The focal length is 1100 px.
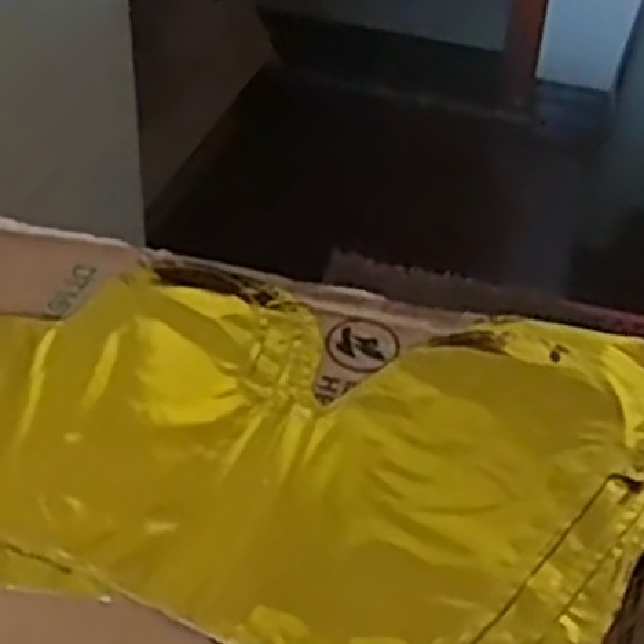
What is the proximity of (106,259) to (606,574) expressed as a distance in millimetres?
306

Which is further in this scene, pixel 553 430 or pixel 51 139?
pixel 51 139

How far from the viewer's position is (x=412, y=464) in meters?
0.520

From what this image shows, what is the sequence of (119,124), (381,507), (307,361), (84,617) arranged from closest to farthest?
(84,617) → (381,507) → (307,361) → (119,124)

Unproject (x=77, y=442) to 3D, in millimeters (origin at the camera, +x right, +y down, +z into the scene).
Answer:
(-113, 55, 510)

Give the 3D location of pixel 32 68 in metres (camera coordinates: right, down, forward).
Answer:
(-0.392, -0.342, 1.448)

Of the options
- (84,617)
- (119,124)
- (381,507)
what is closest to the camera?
(84,617)

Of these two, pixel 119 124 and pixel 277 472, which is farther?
pixel 119 124

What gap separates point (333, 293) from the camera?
23.76 inches

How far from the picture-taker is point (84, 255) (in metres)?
0.618

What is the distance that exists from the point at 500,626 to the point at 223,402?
16.3 centimetres

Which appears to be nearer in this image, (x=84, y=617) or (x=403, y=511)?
(x=84, y=617)

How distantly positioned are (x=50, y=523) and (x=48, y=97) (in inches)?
43.39

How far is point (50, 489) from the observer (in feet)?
1.615

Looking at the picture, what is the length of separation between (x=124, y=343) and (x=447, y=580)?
0.642ft

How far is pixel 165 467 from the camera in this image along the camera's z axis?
511mm

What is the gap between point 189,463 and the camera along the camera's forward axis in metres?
0.512

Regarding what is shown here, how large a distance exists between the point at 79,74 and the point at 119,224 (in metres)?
0.238

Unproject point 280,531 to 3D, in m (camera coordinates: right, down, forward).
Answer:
(-0.019, 0.090, 0.488)

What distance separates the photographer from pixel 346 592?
1.539 ft

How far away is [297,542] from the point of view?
19.08 inches

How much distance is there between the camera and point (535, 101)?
248.5cm

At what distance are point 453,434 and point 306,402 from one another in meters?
0.072
